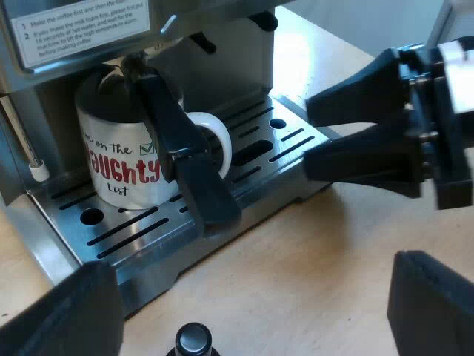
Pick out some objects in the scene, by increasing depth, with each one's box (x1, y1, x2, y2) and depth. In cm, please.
1. black portafilter: [122, 55, 241, 237], 23.8 cm
2. black portafilter: [304, 44, 474, 209], 25.7 cm
3. black portafilter: [167, 323, 219, 356], 30.1 cm
4. white mug: [76, 96, 232, 209], 35.0 cm
5. silver espresso machine: [0, 0, 328, 314], 44.3 cm

